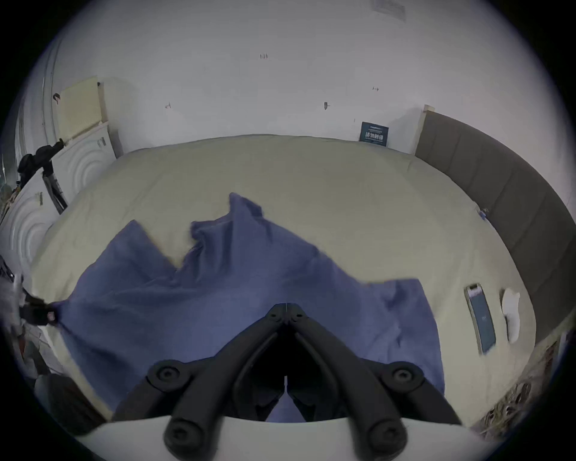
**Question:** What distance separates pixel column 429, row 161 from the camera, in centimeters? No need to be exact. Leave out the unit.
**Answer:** 64

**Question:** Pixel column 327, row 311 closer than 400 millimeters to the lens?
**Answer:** yes

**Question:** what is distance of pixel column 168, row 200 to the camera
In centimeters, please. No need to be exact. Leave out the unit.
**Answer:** 35

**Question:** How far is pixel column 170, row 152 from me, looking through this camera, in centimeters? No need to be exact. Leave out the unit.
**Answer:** 69

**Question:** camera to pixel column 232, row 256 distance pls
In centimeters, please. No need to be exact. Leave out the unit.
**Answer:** 23

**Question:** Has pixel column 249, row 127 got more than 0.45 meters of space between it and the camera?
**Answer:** yes

